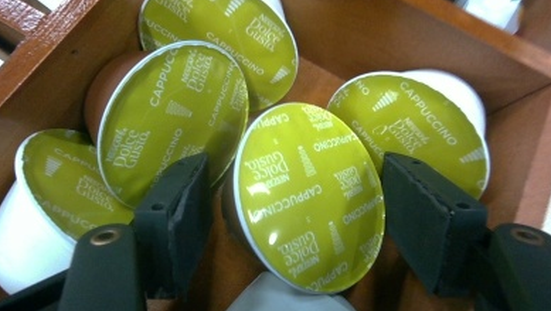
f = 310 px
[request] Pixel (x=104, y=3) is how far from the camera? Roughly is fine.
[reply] 8cm
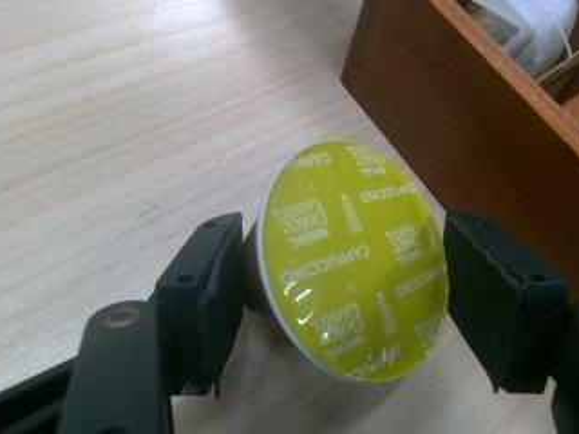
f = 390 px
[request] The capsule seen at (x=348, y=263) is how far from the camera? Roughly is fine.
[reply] 8cm
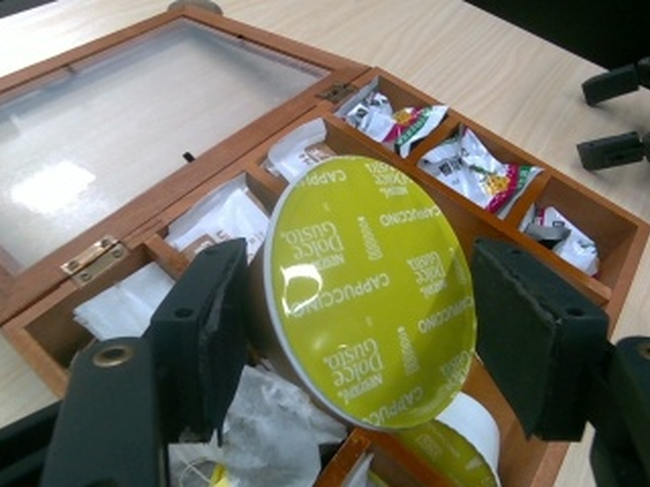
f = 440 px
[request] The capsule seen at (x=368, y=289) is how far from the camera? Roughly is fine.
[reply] 9cm
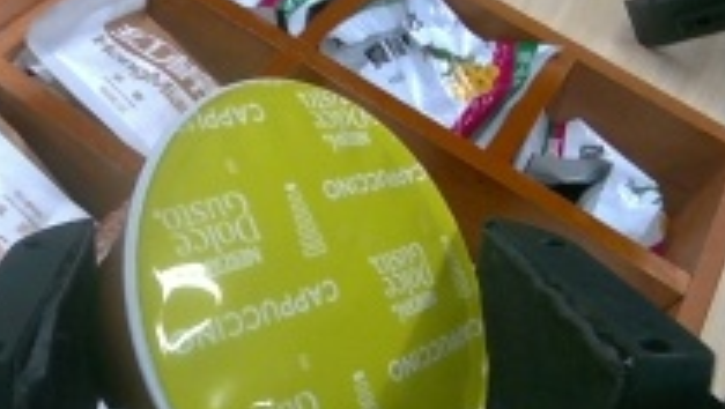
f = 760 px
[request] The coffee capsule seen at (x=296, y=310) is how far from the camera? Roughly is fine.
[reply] 9cm
